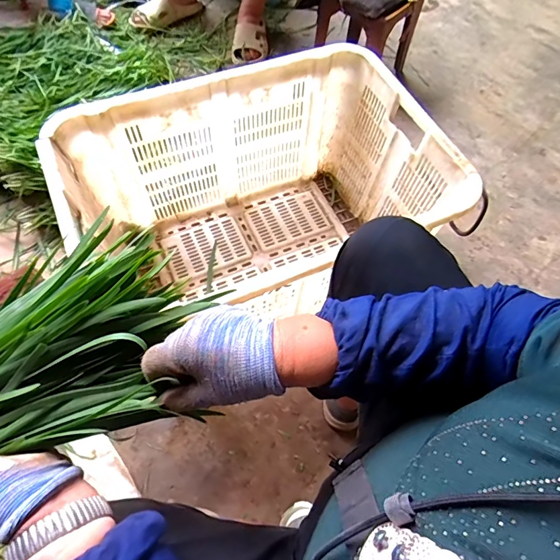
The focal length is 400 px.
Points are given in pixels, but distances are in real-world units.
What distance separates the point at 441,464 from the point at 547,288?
100.3cm

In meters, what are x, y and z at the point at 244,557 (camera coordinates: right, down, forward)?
(-0.035, 0.272, 0.391)

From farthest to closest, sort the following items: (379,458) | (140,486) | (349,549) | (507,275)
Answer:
(507,275) > (140,486) > (379,458) > (349,549)

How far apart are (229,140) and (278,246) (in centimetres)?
28.4

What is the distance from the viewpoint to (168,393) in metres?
0.360

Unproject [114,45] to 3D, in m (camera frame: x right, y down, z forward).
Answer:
(-0.559, -0.792, 1.349)

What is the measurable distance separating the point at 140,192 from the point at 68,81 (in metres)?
0.469

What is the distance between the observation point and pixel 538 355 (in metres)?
0.286

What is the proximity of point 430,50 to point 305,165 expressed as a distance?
2.770 feet

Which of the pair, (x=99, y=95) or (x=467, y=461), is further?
(x=99, y=95)

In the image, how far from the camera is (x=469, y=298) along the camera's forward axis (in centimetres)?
37.8

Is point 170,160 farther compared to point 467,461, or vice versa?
point 170,160

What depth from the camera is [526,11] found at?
1.725 metres

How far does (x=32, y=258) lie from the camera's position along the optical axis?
976 mm

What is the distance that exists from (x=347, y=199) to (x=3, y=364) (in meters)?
0.923

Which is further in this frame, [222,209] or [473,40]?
[473,40]

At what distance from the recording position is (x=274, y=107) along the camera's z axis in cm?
91.2

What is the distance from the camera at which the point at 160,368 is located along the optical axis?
0.340m

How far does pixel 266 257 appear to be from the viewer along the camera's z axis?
101.8cm

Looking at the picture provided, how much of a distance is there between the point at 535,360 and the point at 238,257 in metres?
0.789

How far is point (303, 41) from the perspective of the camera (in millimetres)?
1537

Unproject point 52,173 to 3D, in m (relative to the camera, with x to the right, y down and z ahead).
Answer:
(-0.375, -0.176, 0.660)

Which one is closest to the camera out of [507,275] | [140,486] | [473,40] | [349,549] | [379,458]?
[349,549]
